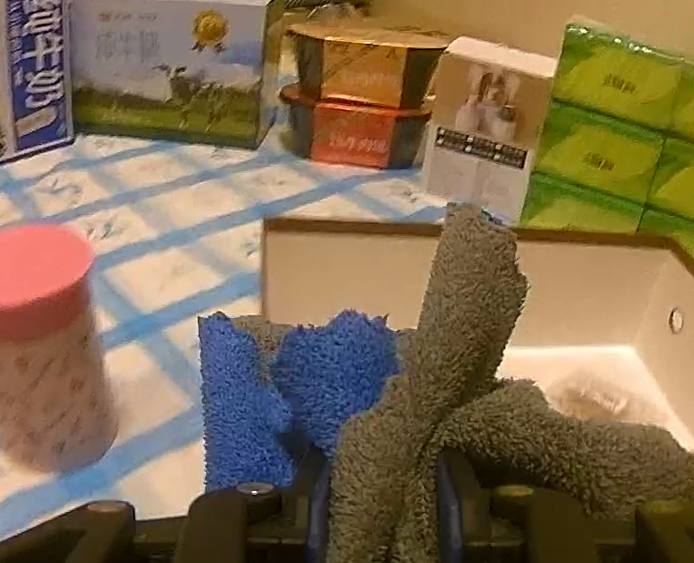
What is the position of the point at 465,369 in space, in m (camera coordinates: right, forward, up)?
(0.026, 0.149, -0.020)

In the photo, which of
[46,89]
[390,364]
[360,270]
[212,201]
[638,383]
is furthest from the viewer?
[46,89]

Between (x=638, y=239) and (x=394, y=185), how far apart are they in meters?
0.38

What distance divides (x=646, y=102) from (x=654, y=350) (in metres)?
0.27

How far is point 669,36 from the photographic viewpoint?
3.639ft

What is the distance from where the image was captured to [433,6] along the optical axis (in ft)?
4.86

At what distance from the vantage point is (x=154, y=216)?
0.72 m

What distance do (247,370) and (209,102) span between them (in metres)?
0.78

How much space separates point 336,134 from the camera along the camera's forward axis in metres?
0.87

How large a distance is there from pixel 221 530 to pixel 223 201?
2.291 ft

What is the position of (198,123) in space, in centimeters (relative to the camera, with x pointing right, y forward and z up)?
(-20.2, 88.9, 21.3)

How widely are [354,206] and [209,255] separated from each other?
0.20 m

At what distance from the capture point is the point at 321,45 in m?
0.81

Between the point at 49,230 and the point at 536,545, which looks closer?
the point at 536,545

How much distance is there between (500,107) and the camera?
747mm

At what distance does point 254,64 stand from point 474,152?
1.003 feet

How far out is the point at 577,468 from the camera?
4.76 inches

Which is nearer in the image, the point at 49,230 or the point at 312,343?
the point at 312,343

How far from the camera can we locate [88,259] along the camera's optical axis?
381 millimetres

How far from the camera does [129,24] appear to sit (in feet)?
2.71

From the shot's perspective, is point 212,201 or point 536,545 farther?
point 212,201

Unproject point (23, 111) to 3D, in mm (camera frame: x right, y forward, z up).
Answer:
(-424, 798, 222)

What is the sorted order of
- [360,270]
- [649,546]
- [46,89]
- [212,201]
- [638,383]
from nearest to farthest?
[649,546] < [360,270] < [638,383] < [212,201] < [46,89]
